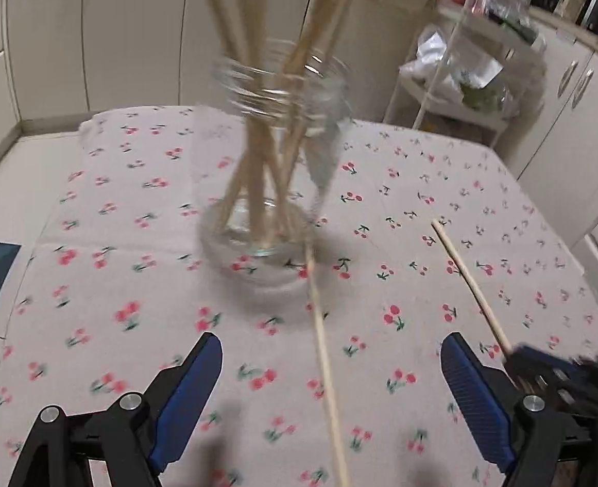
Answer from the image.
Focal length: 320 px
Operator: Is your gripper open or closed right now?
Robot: open
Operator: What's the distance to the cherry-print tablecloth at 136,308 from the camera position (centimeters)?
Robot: Around 16.1 cm.
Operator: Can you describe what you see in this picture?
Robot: A clear glass jar holding several thin wooden sticks stands on a patterned cloth, with two more sticks lying on the cloth, your gripper's fingers in the foreground, and cabinets and a white shelf unit behind.
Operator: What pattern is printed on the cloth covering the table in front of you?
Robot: small red cherries with green leaves
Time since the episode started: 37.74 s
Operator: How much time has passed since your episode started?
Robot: 37.74 seconds have passed since the episode started.
